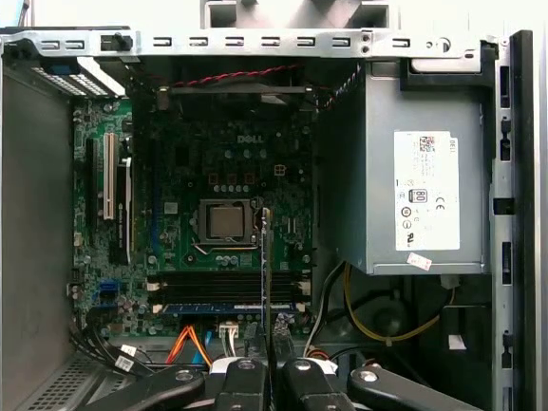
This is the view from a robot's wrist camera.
Edge to edge, how wide is the CPU socket?
A) 6 cm
B) 3 cm
C) 11 cm
D) 1 cm
A)
